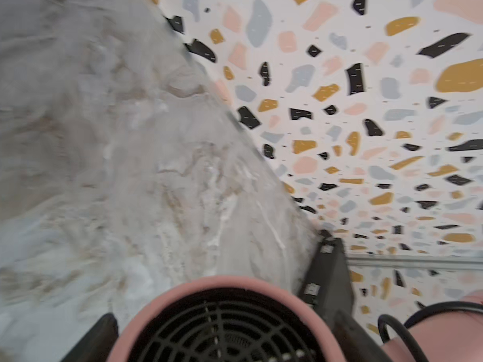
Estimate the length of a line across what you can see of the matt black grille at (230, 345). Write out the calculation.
Actual size ≈ 4.8 cm
Opposite edges: (134, 345), (317, 345)
Size in pixels = 317 - 134 = 183 px
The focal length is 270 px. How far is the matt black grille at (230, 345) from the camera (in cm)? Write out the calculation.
Distance from the camera = focal length · actual size / size in pixels = 270 · 4.8 / 183 = 7.1 cm
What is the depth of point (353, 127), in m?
0.458
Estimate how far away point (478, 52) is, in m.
0.324
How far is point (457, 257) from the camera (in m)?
0.745
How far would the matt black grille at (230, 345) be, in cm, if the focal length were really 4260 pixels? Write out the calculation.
Distance from the camera = focal length · actual size / size in pixels = 4260 · 4.8 / 183 = 111.7 cm
